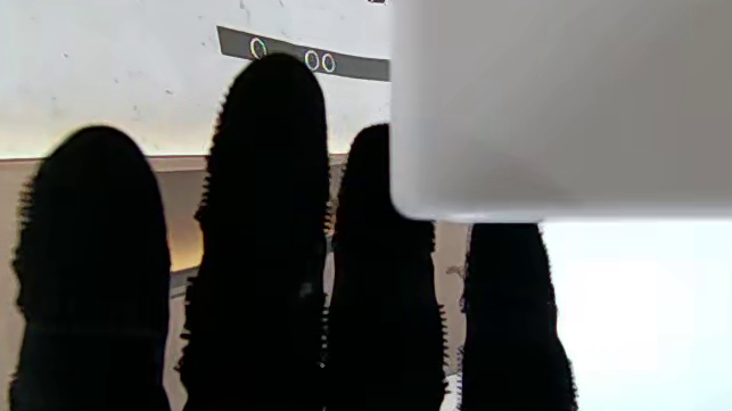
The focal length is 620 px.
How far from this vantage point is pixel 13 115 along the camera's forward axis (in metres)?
0.555

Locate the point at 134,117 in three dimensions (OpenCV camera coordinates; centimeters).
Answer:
(-24.1, -9.1, 66.2)

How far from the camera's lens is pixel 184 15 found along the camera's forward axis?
73.1 cm

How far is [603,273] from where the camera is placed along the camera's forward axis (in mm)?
2390

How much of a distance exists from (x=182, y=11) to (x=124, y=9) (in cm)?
8.0

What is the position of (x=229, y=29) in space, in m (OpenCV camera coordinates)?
(-0.169, -0.219, 0.791)

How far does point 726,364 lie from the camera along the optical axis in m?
2.200

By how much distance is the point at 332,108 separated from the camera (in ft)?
3.160

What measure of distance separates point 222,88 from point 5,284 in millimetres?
345

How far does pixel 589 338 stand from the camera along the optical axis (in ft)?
8.235

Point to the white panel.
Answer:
(676, 64)

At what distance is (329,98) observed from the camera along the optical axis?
960mm

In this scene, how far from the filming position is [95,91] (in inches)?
24.57
